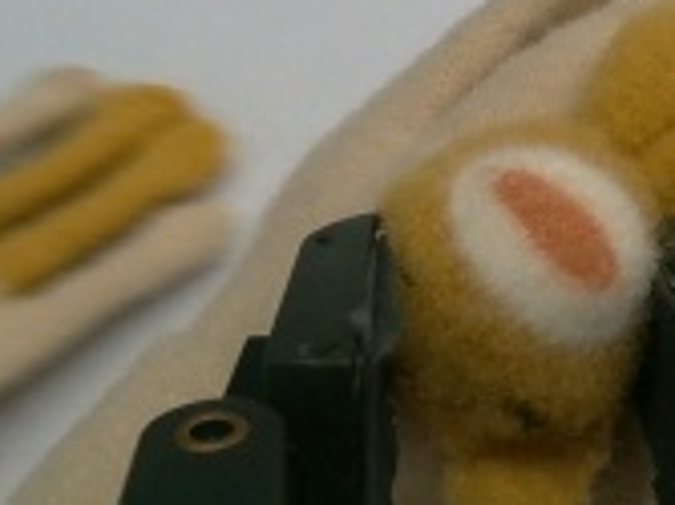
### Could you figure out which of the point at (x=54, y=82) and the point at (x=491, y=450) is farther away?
The point at (x=54, y=82)

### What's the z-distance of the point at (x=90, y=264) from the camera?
Approximately 20.7 cm

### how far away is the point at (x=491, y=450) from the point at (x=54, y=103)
Approximately 17.8 cm

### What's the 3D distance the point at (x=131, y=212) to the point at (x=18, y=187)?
Approximately 2.7 cm

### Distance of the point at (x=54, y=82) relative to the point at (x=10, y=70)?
Approximately 3.6 cm

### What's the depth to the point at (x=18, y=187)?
Approximately 21.4 cm

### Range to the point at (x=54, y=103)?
Approximately 23.0 cm

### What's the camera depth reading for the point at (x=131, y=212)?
Approximately 21.3 cm

